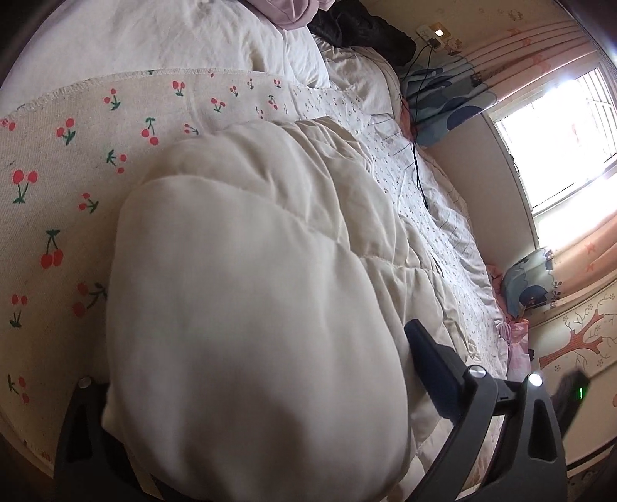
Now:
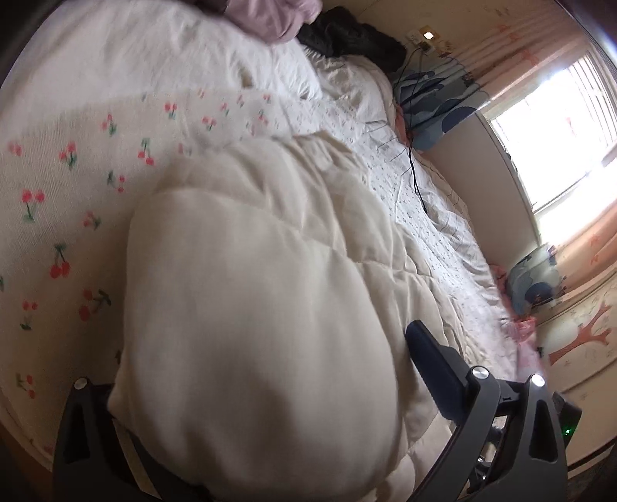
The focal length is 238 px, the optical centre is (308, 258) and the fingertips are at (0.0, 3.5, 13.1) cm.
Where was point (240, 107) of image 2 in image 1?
[250, 89]
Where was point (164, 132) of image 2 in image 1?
[170, 110]
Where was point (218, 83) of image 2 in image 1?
[229, 63]
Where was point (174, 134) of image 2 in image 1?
[180, 113]
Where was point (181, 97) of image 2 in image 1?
[189, 75]
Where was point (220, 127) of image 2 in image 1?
[229, 109]
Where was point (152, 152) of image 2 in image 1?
[157, 131]
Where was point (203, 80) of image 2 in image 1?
[214, 59]
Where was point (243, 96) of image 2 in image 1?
[253, 79]
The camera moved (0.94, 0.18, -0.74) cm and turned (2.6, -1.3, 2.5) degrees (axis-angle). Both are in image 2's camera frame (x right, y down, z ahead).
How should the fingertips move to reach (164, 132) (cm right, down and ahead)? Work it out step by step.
Same point in image 1: (170, 110)
Lens distortion: large, but it has little effect on this depth
With the camera's turn undone = (170, 110) rotated by (-2.6, 1.3, -2.5) degrees = (175, 132)
Shift in x = 175 - 164 = 11 px
Pixels from centre = 175 - 308 = -133 px
Depth = (focal length · move right - pixels from centre · move ahead) / shift = (238 · 0.94 - (-133) · (-0.74)) / 11 = (223.72 - 98.42) / 11 = 125.3 / 11 = 11.4 cm
Right of the camera ≈ -9.0 cm
Down from the camera ≈ -7.9 cm
Offset = (right, down, depth) - fingertips = (-9.0, -7.9, 11.4) - (0.0, 3.5, 13.1) = (-9.0, -11.4, -1.7) cm
Between the fingers? no
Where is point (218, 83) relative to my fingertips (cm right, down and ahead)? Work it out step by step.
Same point in image 1: (229, 63)
Lens distortion: too large to triangulate
Depth by eye ≈ 15.1 cm
Right of the camera ≈ -7.6 cm
Down from the camera ≈ -14.9 cm
Offset = (right, down, depth) - fingertips = (-7.6, -14.9, 15.1) - (0.0, 3.5, 13.1) = (-7.6, -18.4, 2.0) cm
Between the fingers? no
